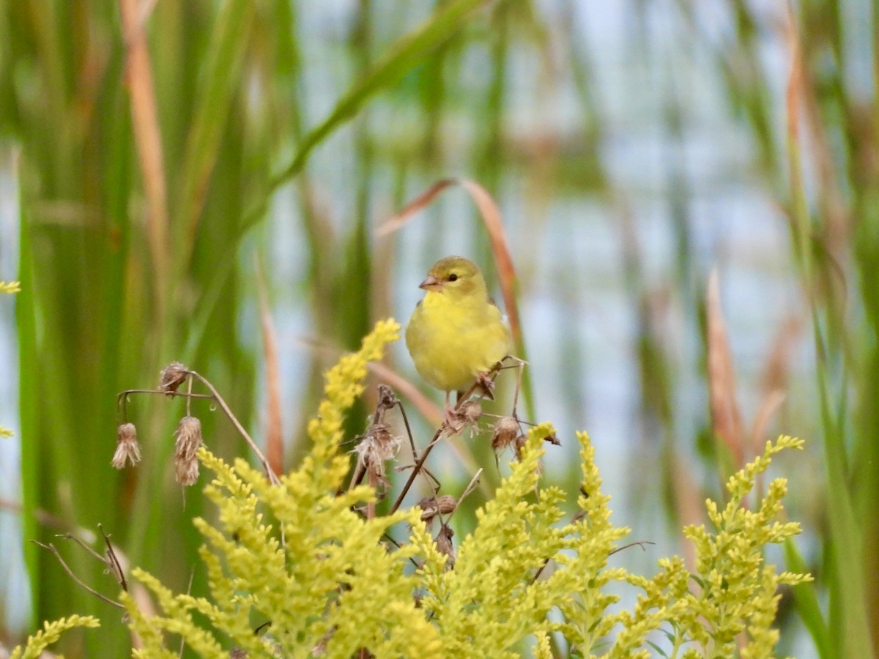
Any idea how wide the tan dried grass blade @ (271, 381) is?
roughly 8 mm
Determine whether the dried plant stem @ (436, 438) or the tan dried grass blade @ (271, 381) is closer to the camera.
the dried plant stem
Longest visible extent of the fluffy seed pod @ (187, 449)?
roughly 31 mm
Depth estimate for the fluffy seed pod @ (187, 449), please.
roughly 751 mm
